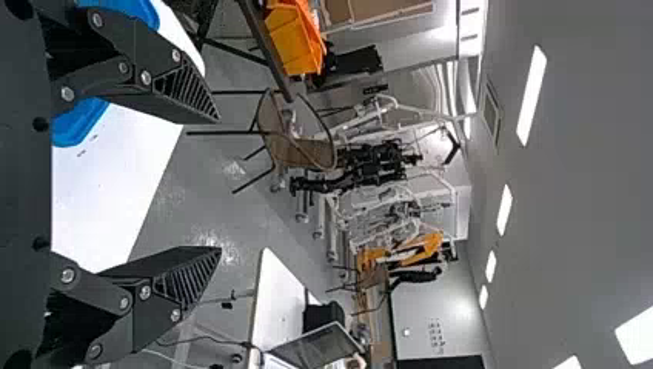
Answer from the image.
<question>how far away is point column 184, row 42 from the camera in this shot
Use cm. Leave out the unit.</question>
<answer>75.4</answer>
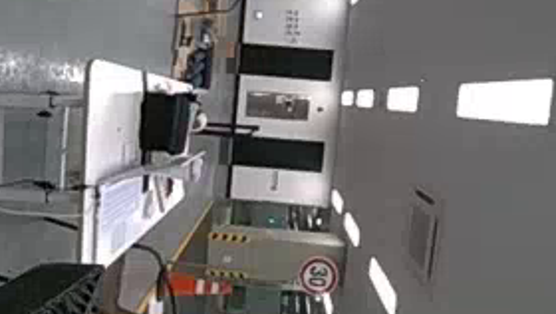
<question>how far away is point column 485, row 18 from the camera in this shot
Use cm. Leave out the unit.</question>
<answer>333.5</answer>
